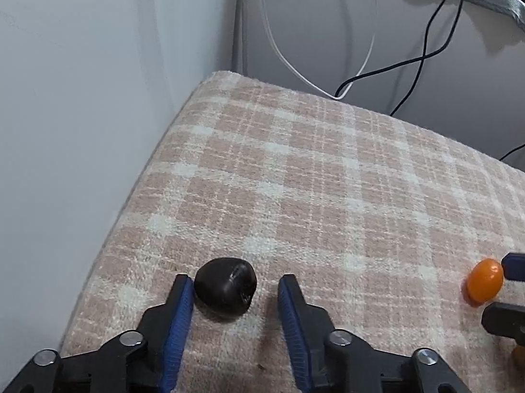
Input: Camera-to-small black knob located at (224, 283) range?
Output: 11.0 centimeters
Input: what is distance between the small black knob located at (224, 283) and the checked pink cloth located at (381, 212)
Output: 10.9 centimeters
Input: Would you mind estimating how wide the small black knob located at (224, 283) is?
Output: 2.4 centimeters
